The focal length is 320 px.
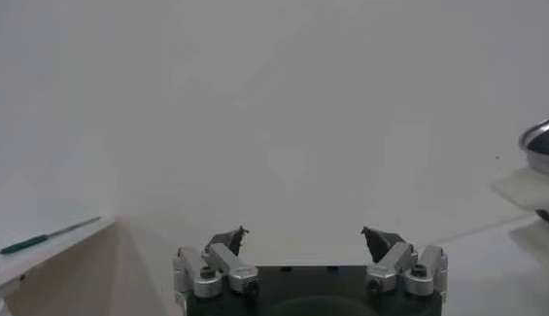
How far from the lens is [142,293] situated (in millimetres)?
697

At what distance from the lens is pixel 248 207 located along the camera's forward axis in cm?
64.2

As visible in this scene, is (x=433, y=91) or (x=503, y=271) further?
(x=433, y=91)

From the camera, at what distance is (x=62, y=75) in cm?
61.5

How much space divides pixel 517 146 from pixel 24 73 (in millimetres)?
946

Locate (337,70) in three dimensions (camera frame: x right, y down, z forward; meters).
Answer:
(0.117, -0.160, 0.584)

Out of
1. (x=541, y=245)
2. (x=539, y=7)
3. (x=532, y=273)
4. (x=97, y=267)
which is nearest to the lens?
(x=541, y=245)

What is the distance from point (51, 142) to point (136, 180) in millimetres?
179

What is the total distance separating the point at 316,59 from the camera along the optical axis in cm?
58.3

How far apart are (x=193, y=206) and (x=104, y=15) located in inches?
15.37

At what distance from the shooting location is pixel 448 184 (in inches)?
23.93

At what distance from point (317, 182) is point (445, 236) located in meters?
0.28

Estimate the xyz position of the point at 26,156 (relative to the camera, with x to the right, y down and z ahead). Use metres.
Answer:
(-0.490, -0.004, 0.647)

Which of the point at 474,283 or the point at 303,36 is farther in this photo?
the point at 303,36

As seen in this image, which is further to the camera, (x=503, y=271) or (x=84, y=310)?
(x=84, y=310)

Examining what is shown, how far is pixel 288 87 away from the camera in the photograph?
595 millimetres

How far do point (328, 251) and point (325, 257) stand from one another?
15 mm

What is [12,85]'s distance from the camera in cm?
62.3

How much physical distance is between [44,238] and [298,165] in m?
0.52

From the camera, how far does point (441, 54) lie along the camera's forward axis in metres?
0.57

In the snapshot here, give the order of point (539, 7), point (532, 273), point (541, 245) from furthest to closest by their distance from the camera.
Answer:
point (539, 7) → point (532, 273) → point (541, 245)

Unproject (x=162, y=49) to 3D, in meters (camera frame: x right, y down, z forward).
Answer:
(-0.205, -0.200, 0.597)

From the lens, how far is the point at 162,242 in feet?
2.19
